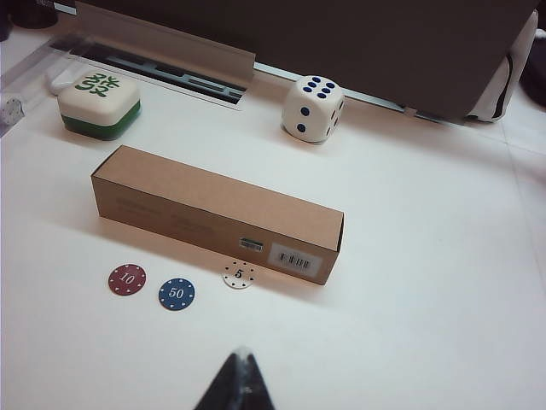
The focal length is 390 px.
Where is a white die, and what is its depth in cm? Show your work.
Location: (314, 109)
Edges: (300, 140), (323, 78)
Apparent size = √((323 − 300)² + (140 − 78)²) = 66 px
True size ≈ 11.0 cm
Depth = focal length × true size ÷ apparent size = 390 × 11.0 ÷ 66 = 65.0 cm
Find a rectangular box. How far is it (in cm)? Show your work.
Location: (217, 214)
Edges: (93, 174), (339, 250)
Apparent size = √((339 − 93)² + (250 − 174)²) = 257 px
True size ≈ 29.0 cm
Depth = focal length × true size ÷ apparent size = 390 × 29.0 ÷ 257 = 44.0 cm
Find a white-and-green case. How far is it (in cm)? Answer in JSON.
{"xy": [100, 104], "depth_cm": 54.3}
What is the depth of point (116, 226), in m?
0.479
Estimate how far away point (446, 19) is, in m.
0.635
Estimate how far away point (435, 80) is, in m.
0.711
